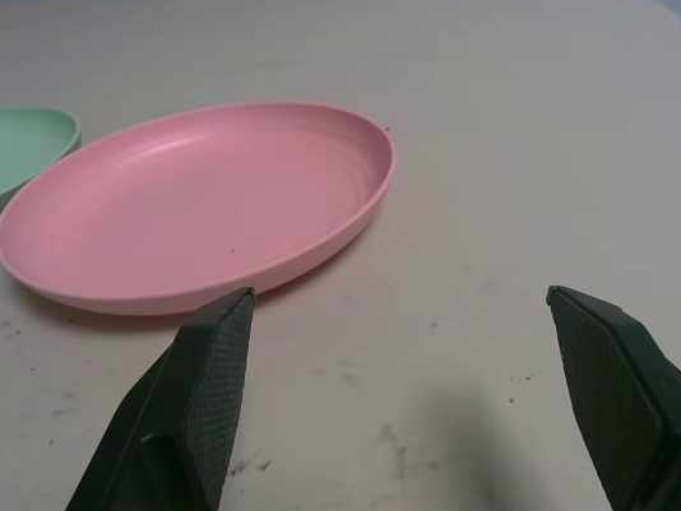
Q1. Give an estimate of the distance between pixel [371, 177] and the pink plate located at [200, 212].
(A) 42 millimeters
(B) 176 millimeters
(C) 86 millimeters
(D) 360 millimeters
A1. C

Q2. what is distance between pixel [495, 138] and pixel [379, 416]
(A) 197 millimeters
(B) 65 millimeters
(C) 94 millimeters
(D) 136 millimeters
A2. A

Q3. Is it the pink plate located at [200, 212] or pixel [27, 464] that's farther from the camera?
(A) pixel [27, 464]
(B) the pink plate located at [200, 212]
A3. B

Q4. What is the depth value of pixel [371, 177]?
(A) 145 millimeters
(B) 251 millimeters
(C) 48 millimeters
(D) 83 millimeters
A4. B

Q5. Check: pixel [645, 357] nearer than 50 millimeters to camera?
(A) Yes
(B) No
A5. B

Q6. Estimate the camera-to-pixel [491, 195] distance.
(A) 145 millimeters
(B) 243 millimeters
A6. B

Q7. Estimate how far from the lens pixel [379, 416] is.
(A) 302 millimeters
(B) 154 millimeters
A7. B

